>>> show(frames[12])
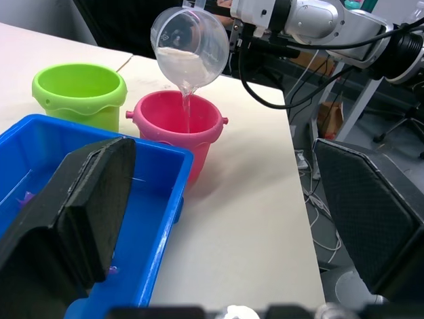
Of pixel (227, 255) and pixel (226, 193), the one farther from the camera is pixel (226, 193).
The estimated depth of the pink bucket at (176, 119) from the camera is thirty-seven centimetres.
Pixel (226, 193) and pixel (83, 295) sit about twenty-nine centimetres from each other.
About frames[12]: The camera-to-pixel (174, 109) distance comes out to thirty-seven centimetres.
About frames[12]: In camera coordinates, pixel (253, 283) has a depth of twenty-six centimetres.
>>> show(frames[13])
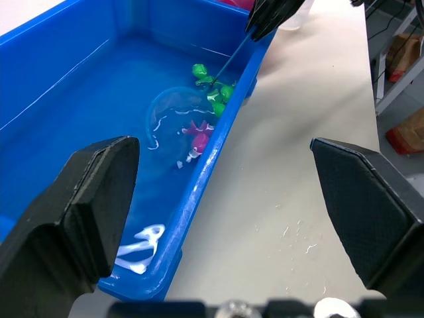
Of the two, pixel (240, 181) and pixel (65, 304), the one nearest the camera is pixel (65, 304).
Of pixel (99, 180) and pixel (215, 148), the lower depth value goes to pixel (99, 180).
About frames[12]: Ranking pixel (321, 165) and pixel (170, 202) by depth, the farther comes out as pixel (170, 202).
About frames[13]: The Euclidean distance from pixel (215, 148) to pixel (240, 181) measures eight centimetres.
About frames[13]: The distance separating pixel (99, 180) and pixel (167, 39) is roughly twenty-nine centimetres.
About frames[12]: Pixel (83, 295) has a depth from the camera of seven centimetres.
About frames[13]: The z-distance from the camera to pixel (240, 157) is twenty-six centimetres.
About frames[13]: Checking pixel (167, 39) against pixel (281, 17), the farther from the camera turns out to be pixel (167, 39).
